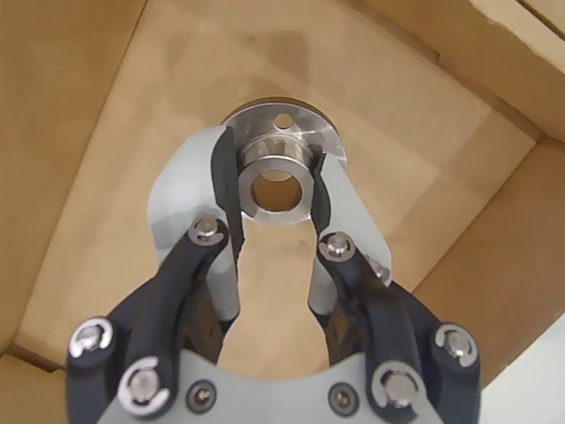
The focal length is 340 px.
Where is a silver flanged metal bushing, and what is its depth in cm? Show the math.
Pixel: (278, 136)
Endpoints: (276, 98), (301, 220)
Size in the image = sqrt((301 - 276)^2 + (220 - 98)^2) = 125 px
Real size ≈ 4.9 cm
Depth = focal length * real size / size in the image = 340 * 4.9 / 125 = 13.3 cm
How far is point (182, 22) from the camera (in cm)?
15.6
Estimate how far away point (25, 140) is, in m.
0.139
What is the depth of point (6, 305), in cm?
19.0
